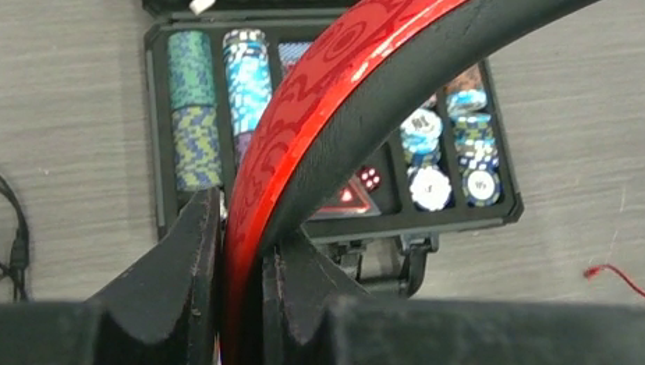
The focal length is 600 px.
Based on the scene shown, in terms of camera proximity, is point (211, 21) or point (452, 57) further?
point (211, 21)

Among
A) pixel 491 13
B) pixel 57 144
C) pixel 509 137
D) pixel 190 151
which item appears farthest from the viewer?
pixel 509 137

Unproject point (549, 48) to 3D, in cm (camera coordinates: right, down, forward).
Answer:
(25.3, -15.3, 70.2)

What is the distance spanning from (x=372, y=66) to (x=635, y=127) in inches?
27.56

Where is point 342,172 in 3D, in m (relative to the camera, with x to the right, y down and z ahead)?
(0.003, -0.002, 0.105)

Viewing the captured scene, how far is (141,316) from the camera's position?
7.3 centimetres

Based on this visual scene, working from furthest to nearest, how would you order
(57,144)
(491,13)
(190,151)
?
(57,144) > (190,151) > (491,13)

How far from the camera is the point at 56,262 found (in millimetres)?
504

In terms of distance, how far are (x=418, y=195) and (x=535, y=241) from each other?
15.8cm

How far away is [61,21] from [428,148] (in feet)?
1.214

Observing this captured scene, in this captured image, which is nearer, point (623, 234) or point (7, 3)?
point (7, 3)

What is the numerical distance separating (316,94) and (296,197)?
18 millimetres

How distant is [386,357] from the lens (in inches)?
1.45

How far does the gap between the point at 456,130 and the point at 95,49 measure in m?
0.352

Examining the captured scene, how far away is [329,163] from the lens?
0.103m

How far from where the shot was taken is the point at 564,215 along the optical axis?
0.658 meters

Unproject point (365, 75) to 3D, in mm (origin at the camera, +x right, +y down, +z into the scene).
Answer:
(7, -17, 98)

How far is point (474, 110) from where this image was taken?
593mm

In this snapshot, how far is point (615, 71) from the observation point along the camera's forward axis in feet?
2.360

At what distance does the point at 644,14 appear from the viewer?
0.752 meters

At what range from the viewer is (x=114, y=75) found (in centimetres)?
55.2

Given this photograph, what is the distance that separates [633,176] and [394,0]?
0.673 meters

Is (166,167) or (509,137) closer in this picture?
(166,167)
